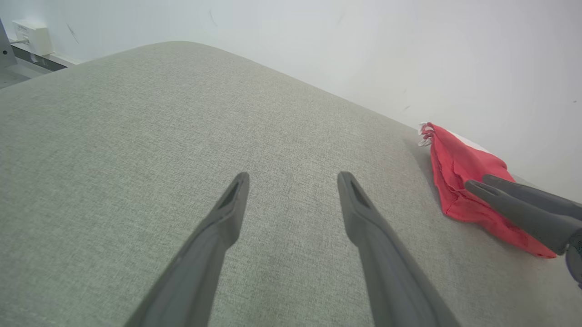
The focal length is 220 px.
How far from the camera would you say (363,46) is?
1.824ft

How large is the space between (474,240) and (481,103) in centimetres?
52.5

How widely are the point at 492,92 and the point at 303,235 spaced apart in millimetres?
687

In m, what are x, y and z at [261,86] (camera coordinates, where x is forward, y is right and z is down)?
(0.351, -0.048, -0.139)

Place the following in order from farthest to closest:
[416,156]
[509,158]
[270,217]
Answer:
[509,158]
[416,156]
[270,217]

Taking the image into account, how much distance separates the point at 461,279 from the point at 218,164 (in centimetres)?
25.6

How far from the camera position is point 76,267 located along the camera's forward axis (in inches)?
5.26

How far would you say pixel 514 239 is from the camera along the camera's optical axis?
0.240 metres

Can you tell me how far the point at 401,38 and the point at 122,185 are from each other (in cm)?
64.0

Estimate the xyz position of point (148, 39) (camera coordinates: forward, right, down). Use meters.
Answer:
(0.632, -0.425, -0.397)

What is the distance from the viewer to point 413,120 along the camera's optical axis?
639 millimetres

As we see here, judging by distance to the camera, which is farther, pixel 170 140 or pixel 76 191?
pixel 170 140

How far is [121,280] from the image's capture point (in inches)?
5.39

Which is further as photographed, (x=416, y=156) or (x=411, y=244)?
(x=416, y=156)

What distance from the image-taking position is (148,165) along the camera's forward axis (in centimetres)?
18.9

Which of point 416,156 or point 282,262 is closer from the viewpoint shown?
point 282,262

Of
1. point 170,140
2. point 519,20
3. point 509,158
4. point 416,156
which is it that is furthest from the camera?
point 509,158

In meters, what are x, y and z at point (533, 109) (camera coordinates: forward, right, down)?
(0.556, 0.643, -0.173)

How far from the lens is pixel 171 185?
0.183 m

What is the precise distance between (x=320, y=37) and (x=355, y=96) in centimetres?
18.1

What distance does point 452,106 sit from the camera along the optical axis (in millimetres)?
596

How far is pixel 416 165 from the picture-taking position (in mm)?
315

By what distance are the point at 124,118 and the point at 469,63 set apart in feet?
2.362
